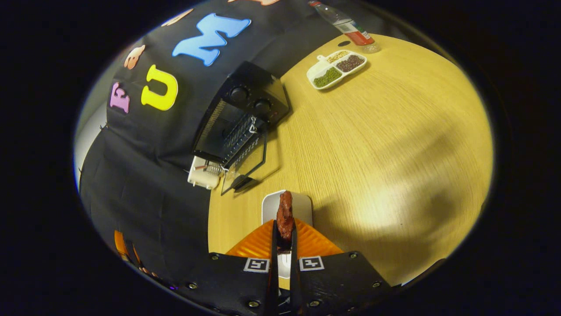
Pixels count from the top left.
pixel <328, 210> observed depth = 0.174 m
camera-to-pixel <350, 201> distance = 0.154 m
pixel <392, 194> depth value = 0.114 m
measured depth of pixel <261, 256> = 0.073 m
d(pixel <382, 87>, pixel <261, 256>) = 0.283 m
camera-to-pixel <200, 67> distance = 0.438 m
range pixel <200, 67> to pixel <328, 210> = 0.776 m
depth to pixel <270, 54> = 0.429 m
